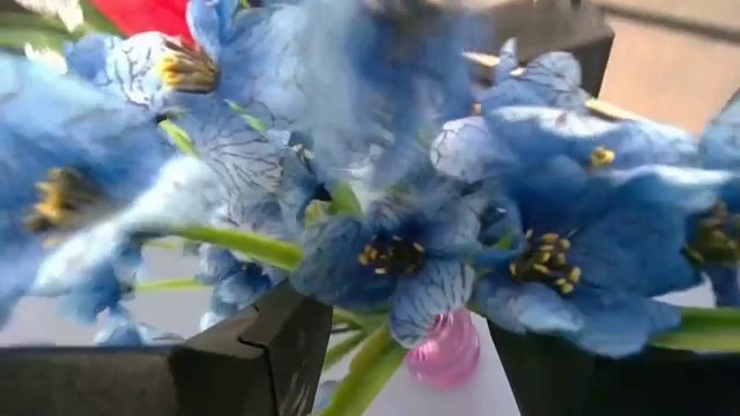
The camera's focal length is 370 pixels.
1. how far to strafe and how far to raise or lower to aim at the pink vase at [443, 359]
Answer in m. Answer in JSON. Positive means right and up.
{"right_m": 0.043, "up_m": -0.162}
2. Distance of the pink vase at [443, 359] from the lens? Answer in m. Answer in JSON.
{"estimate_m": 0.298}
